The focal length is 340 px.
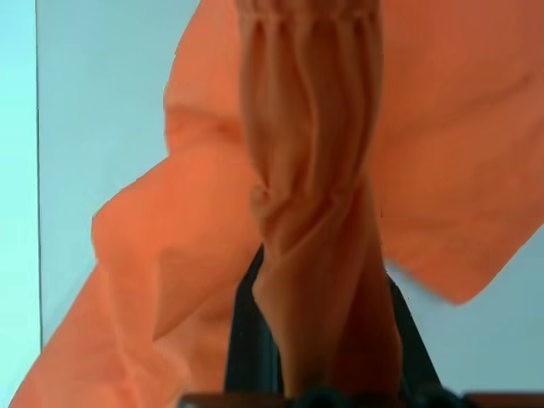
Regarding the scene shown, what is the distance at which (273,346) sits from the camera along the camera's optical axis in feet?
0.222

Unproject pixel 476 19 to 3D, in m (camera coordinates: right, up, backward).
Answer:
(0.087, 0.079, -0.139)

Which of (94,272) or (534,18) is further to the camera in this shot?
(94,272)

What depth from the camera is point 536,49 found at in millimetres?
136

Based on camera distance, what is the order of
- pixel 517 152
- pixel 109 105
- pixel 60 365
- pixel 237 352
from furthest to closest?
1. pixel 109 105
2. pixel 60 365
3. pixel 517 152
4. pixel 237 352

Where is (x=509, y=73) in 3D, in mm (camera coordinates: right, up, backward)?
(100, 55, -137)

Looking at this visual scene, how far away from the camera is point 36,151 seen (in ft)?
0.809

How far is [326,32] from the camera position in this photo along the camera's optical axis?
0.263ft

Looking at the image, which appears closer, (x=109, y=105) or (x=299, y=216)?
(x=299, y=216)

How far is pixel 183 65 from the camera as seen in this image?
0.480 ft

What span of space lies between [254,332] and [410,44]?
0.439 ft

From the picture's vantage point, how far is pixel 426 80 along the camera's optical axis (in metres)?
0.140

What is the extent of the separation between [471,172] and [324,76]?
94 mm

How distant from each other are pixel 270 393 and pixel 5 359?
0.255m

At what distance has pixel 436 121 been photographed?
0.461 feet

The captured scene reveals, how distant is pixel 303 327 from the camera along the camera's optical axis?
0.067 meters

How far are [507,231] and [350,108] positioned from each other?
103mm

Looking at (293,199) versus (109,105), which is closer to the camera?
(293,199)

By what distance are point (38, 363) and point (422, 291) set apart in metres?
0.205

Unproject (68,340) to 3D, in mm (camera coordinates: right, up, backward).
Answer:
(-108, -72, -175)

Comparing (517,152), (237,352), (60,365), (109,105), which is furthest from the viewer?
(109,105)

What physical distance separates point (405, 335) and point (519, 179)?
10.8 cm

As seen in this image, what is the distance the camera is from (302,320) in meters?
0.068
